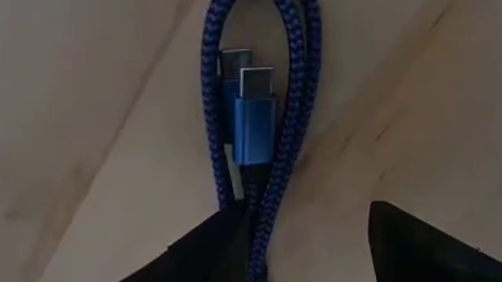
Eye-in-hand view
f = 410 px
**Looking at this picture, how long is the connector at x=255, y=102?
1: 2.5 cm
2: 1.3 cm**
1

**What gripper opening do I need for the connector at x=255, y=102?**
1.0 cm

